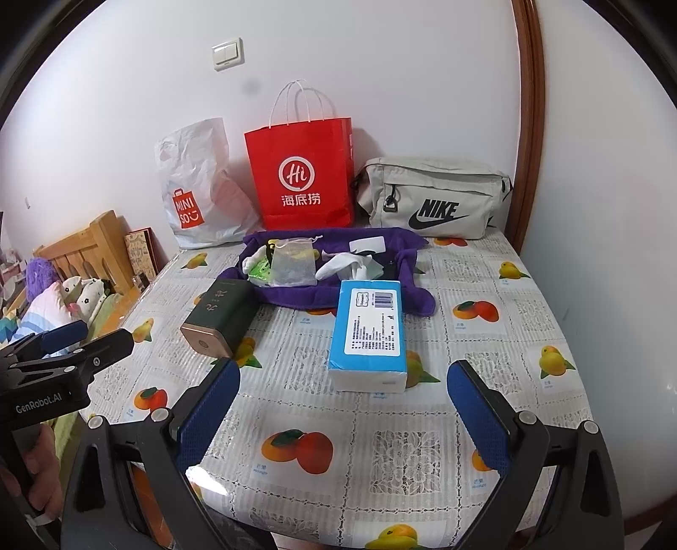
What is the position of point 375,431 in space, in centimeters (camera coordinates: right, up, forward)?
(3.7, -16.8, 26.9)

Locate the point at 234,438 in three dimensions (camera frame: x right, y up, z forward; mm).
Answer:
(-135, -186, 262)

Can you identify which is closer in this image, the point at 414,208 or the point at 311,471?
the point at 311,471

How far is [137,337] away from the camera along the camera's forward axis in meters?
0.394

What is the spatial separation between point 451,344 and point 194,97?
87.8 cm

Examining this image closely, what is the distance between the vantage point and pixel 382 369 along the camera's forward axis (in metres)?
0.274

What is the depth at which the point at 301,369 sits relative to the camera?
0.349 metres

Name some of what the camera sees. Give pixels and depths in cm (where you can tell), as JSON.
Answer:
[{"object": "white glove", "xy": [343, 265], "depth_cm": 42.3}, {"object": "dark green tin", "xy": [218, 315], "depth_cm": 34.8}, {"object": "purple cloth", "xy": [296, 294], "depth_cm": 41.1}, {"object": "clear drawstring pouch", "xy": [294, 262]}, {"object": "blue tissue pack", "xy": [368, 334], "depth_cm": 31.0}]

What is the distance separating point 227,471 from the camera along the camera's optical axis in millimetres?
227

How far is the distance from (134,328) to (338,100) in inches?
28.04

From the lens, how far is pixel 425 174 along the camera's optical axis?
52.8 cm

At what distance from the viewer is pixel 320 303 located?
413 mm

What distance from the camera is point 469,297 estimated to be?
16.93 inches

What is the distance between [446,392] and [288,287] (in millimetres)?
307

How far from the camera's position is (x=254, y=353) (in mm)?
369

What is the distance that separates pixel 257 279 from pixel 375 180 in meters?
0.341

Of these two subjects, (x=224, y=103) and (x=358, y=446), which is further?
(x=224, y=103)

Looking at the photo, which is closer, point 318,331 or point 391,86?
point 318,331
